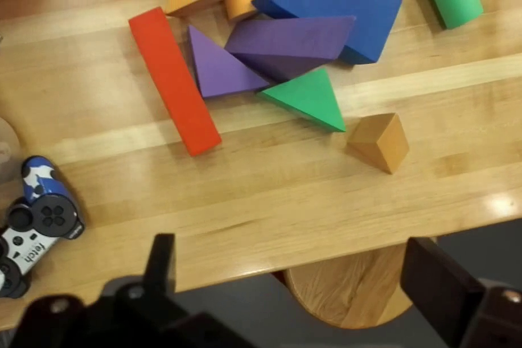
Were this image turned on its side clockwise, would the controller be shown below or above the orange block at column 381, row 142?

Above

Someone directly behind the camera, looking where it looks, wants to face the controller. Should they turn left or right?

Left

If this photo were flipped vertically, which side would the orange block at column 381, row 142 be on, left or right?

Right

